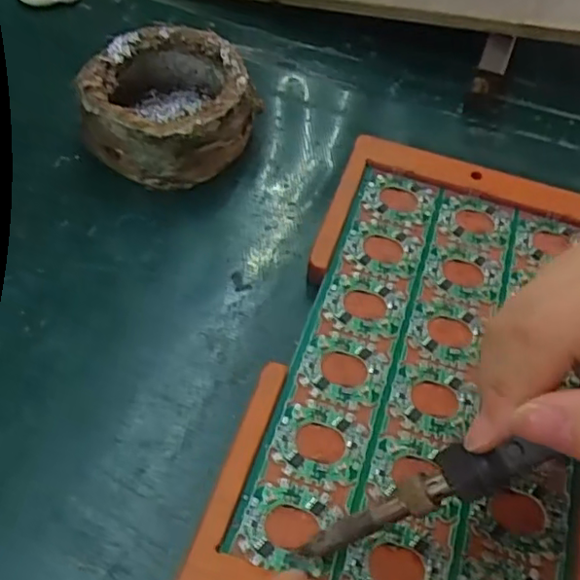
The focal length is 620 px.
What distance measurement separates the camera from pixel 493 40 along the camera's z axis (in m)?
0.369

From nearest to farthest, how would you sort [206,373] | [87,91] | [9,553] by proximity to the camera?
[9,553]
[206,373]
[87,91]

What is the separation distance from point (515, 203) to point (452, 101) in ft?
0.296

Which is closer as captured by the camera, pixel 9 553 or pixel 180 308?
pixel 9 553

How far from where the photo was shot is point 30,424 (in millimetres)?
251

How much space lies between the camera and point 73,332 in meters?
0.275

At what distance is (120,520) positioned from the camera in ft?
0.767

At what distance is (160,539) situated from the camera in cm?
23.1

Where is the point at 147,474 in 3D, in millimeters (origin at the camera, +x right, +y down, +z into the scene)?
(-56, 72, 244)

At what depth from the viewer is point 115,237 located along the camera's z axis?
0.995 ft

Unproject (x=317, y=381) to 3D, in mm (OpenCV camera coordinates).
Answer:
(12, 38, 257)

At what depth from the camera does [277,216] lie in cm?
31.9

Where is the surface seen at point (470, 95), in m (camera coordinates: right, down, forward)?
(0.106, -0.114, 0.366)

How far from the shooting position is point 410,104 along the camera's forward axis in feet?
1.237

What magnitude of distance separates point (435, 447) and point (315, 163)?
16.9 cm

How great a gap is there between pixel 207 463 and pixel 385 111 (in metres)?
0.234

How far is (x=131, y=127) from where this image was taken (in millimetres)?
293

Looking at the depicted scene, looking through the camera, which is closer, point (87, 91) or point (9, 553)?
point (9, 553)

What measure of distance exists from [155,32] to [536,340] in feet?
0.849

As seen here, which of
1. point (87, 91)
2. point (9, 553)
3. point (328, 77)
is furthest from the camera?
point (328, 77)

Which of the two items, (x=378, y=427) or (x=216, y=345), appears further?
(x=216, y=345)

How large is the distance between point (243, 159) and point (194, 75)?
64 mm

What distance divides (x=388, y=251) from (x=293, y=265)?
0.047 meters
